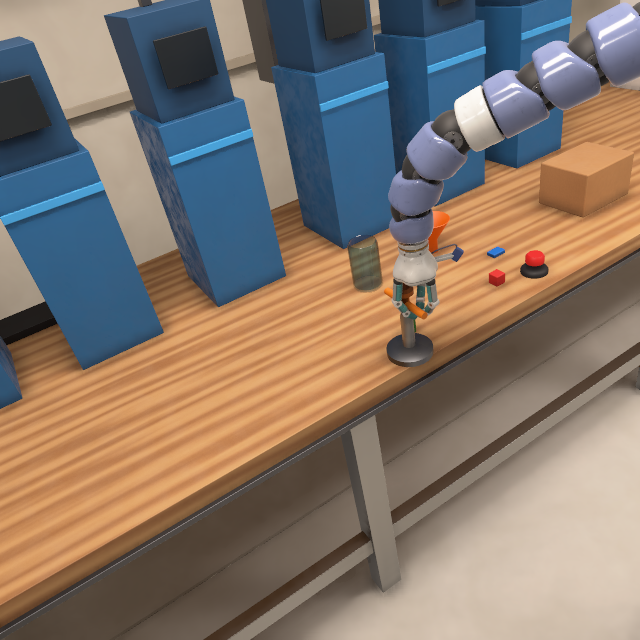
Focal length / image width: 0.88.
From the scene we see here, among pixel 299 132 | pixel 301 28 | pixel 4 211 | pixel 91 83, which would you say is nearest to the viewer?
pixel 4 211

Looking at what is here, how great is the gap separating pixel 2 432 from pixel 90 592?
0.852 meters

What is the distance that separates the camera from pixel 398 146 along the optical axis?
1865mm

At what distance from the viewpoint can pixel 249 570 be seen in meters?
1.829

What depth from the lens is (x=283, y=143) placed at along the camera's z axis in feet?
10.296

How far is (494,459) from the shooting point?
172.4 cm

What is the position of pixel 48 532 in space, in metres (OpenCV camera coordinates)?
(-0.499, 0.390, 1.044)

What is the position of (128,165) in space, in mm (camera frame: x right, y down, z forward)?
(-928, -749, 2756)

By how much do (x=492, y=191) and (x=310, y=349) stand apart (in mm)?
918

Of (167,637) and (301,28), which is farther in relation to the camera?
(167,637)

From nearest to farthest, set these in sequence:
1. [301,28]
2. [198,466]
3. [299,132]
[198,466] → [301,28] → [299,132]

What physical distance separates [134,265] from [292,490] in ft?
3.486

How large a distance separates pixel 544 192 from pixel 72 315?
4.464ft

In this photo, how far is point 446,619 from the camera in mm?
1603

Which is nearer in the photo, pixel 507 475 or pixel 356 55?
pixel 356 55

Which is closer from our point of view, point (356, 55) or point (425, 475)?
point (356, 55)

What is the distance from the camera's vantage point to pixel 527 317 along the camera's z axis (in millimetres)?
1387

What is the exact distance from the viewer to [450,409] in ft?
7.352

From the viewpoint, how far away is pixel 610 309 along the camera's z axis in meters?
2.564

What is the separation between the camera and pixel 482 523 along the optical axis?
5.979 ft

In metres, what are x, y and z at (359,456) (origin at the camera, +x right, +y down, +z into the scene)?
(0.094, 0.324, 1.348)

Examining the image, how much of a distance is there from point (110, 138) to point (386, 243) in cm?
164.4

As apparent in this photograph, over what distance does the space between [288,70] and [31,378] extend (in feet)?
3.446
